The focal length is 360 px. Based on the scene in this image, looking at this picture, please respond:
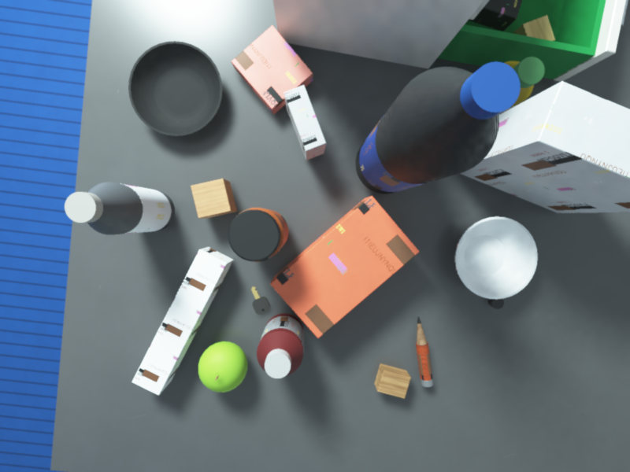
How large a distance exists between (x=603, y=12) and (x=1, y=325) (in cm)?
194.3

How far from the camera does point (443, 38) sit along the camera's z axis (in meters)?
0.439

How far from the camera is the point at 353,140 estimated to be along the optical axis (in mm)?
528

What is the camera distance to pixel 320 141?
0.454m

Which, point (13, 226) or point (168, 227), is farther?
point (13, 226)

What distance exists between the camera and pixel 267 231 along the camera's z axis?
1.310ft

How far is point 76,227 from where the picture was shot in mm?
526

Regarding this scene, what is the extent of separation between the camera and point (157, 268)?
20.92 inches

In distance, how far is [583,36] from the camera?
1.506 feet

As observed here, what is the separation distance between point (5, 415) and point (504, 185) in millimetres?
1908

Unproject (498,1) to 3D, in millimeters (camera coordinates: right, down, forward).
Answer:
(241, -307, 478)

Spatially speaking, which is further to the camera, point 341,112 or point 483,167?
point 341,112

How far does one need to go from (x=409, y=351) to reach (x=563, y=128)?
35.5 centimetres

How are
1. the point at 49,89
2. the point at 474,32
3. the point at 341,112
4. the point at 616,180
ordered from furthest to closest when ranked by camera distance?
the point at 49,89 > the point at 341,112 > the point at 474,32 > the point at 616,180

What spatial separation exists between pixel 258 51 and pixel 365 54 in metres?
0.150

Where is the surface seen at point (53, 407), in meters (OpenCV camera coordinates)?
(-1.027, 0.677, 1.433)

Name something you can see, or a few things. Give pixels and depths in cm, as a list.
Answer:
- box (183, 320): 49.0 cm
- bottle (281, 346): 43.7 cm
- bowl (496, 257): 53.6 cm

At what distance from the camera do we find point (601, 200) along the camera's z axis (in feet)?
1.368
